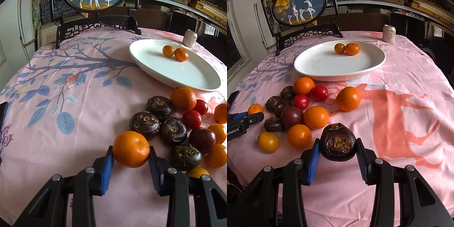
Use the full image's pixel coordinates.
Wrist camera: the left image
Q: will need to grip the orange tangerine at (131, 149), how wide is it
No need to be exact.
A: 3 centimeters
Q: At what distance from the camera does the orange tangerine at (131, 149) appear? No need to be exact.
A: 10 centimeters
